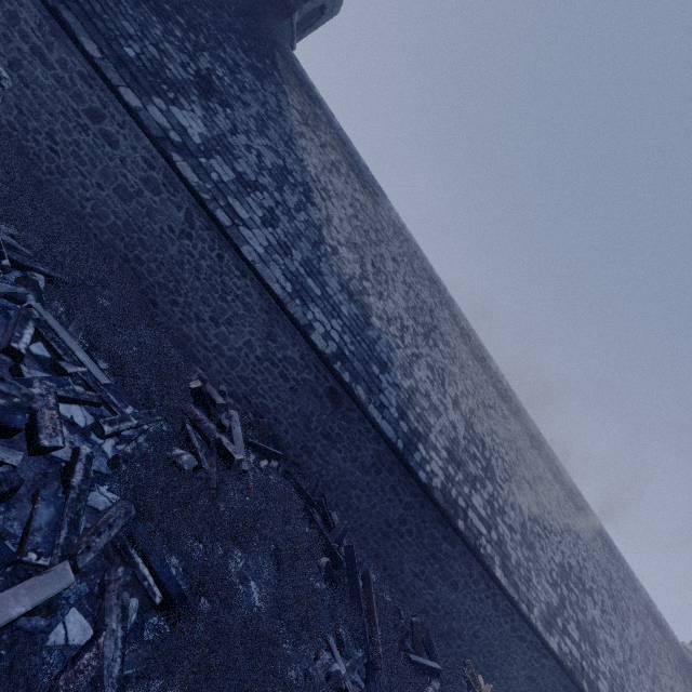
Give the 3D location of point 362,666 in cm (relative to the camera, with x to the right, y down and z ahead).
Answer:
(29, 554, 598)

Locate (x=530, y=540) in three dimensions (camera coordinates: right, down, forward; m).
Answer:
(6.88, 7.25, 12.92)

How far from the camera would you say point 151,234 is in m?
8.01

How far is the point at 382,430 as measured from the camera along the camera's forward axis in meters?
9.29

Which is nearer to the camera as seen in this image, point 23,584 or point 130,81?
point 23,584

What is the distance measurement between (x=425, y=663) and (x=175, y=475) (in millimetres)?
7282

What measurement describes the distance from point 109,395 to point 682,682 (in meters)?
30.8

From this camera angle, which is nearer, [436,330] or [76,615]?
[76,615]

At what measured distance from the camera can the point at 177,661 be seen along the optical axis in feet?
9.80

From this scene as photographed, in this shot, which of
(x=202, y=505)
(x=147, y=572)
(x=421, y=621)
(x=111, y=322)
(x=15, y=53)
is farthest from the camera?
(x=421, y=621)

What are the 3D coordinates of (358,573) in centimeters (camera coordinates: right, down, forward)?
(28, 505, 768)

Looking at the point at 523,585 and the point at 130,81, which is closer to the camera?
the point at 130,81

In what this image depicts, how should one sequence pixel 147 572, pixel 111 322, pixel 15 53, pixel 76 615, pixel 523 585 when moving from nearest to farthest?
1. pixel 76 615
2. pixel 147 572
3. pixel 111 322
4. pixel 15 53
5. pixel 523 585

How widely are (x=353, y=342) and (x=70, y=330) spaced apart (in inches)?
249

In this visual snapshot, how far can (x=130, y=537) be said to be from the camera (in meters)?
3.61

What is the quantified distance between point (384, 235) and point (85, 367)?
11307mm

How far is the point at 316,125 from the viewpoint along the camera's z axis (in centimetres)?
1295

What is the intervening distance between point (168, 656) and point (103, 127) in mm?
9594

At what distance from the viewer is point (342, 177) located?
12.9 m

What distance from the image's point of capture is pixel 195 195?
791 cm

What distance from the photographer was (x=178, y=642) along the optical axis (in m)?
3.18

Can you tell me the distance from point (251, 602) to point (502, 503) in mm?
10791

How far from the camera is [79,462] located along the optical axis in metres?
3.71
